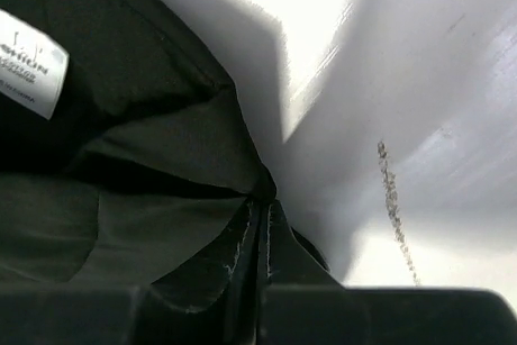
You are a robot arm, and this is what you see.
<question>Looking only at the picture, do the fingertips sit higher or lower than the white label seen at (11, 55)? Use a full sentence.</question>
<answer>In the picture, the fingertips appear lower than the white label seen at (11, 55).</answer>
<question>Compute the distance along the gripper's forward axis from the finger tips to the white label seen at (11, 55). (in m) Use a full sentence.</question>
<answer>The along-axis distance from the fingertips to the white label seen at (11, 55) works out to 0.022 m.</answer>
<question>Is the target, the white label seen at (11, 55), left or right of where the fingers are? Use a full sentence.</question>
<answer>The white label seen at (11, 55) is positioned to the gripper's left.</answer>
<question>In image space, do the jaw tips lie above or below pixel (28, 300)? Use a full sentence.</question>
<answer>In the picture, the jaw tips are above pixel (28, 300).</answer>
